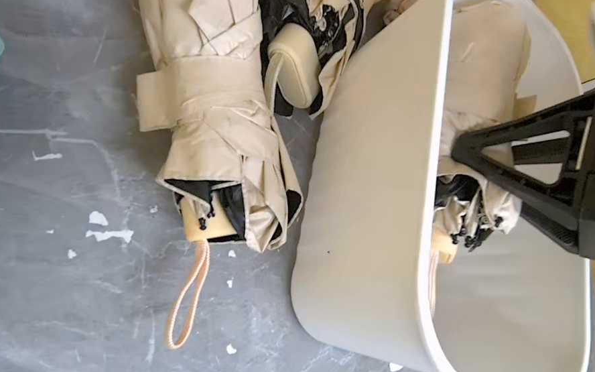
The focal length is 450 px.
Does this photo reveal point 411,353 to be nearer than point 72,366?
Yes

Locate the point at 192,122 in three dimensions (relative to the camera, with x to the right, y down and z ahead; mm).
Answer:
(-54, -31, 244)

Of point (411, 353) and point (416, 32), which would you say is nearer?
point (411, 353)

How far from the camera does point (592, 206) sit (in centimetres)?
19.7

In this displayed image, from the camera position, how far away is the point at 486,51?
0.280 metres

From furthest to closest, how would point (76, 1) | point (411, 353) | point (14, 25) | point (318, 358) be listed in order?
point (318, 358)
point (76, 1)
point (14, 25)
point (411, 353)

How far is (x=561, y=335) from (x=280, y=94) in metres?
0.246

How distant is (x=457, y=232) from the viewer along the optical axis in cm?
25.7

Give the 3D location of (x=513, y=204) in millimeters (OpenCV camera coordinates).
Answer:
(124, 10, 247)

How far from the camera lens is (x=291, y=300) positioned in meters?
0.304

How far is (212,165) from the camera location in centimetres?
23.8

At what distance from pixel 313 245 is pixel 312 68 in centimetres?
11.4

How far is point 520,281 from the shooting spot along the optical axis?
0.317m

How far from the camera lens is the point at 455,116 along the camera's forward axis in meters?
0.275

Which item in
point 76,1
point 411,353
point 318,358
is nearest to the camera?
point 411,353

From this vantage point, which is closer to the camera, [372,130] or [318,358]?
[372,130]

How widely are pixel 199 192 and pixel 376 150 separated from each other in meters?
0.101

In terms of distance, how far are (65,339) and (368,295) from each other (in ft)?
0.511

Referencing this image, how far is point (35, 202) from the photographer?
0.241 metres

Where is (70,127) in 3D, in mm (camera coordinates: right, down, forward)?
(-122, -30, 257)

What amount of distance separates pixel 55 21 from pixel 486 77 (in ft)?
0.838

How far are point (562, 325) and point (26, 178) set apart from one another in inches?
12.94

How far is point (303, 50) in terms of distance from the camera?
302 millimetres
